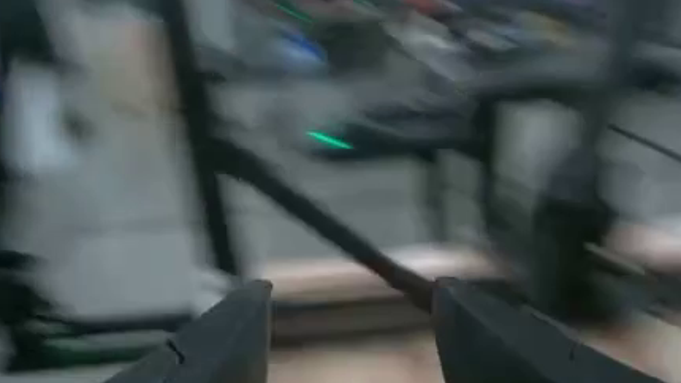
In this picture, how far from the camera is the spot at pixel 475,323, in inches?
Looks like 3.3 inches.
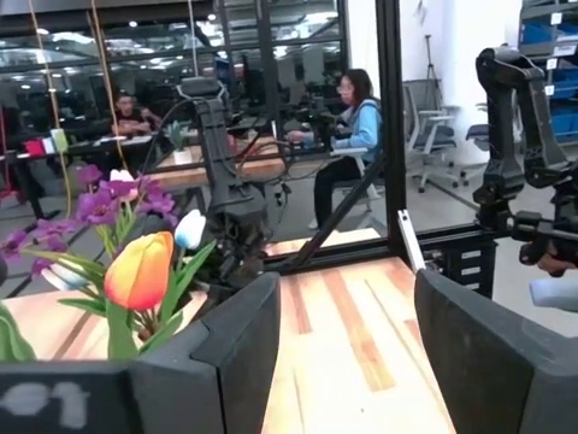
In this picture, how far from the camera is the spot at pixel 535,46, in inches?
Looks like 157.3 inches.
